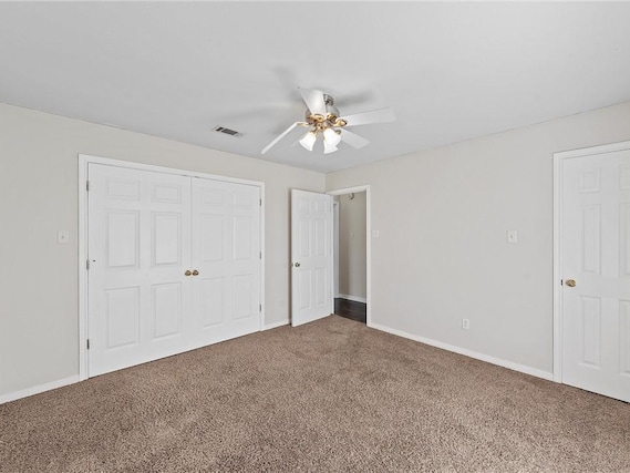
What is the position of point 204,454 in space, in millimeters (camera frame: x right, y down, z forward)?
(-648, 1288, 1756)

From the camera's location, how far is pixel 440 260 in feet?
11.0

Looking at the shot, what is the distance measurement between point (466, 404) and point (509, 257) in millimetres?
1460

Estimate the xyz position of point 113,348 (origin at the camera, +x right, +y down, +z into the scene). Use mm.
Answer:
(-1918, 1070, 2886)

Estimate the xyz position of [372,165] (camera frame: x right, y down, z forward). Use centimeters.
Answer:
(82, -99, 404)

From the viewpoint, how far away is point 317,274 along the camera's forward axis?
4483mm

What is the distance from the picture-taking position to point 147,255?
10.1 feet

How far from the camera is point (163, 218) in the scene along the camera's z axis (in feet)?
10.5

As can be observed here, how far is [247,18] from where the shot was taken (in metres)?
1.42

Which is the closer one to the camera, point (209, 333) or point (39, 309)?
point (39, 309)

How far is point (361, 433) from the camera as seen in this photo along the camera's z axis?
1.89 m

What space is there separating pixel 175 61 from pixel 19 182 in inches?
70.4

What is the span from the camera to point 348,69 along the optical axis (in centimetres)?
180

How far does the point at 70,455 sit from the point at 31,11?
2.37 m

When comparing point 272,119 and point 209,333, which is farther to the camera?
point 209,333

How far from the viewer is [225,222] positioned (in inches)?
144

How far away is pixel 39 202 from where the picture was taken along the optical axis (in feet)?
8.34

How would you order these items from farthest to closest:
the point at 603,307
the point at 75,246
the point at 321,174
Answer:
1. the point at 321,174
2. the point at 75,246
3. the point at 603,307

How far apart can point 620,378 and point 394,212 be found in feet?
8.36

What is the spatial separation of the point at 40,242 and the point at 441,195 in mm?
3868

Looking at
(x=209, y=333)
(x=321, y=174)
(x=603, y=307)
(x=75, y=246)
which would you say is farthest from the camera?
(x=321, y=174)

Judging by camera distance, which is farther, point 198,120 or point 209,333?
point 209,333

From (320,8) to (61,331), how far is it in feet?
10.5
